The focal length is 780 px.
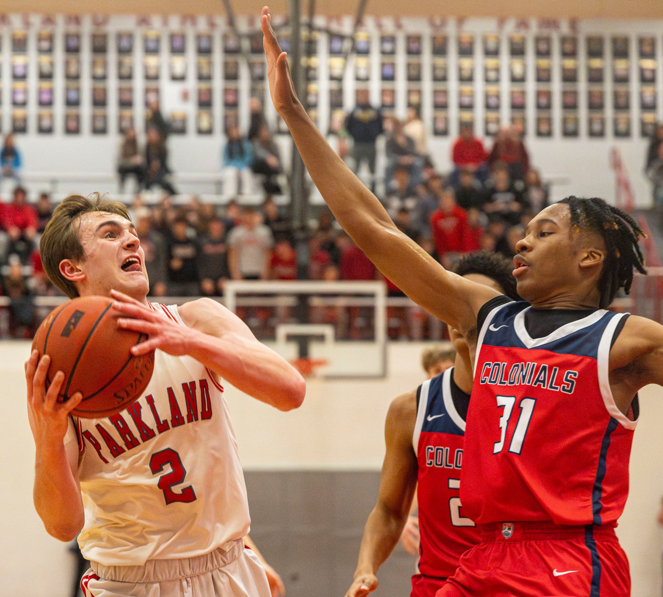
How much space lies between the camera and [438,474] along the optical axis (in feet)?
8.79

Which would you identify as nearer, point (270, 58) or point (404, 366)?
point (270, 58)

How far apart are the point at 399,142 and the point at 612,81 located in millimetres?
6947

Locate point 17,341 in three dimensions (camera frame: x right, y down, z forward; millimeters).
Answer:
(-3646, 503, 9062)

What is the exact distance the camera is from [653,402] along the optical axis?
21.0 feet

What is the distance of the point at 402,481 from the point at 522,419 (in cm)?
82

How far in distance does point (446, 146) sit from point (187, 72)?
587 centimetres

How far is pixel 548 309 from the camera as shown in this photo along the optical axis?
227cm

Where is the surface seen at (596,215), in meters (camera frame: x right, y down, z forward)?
(0.78, -0.25, 2.30)

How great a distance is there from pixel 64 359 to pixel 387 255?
3.26 ft

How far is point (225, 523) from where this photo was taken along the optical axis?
2.32m

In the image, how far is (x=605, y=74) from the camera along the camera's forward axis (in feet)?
55.9

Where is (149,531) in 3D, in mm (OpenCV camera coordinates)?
(-524, 671, 2246)

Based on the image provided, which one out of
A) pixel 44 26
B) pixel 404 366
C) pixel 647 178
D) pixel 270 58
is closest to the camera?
pixel 270 58

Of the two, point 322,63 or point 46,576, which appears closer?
point 46,576

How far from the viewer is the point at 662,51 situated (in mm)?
16906

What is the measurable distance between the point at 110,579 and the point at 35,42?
671 inches

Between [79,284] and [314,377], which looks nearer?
[79,284]

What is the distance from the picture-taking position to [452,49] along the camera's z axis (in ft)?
56.0

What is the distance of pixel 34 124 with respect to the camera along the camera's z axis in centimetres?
1689

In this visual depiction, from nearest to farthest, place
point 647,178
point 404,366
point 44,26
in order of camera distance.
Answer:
point 404,366 < point 647,178 < point 44,26

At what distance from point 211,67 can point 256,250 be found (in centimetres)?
866

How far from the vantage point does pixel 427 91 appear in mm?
16922
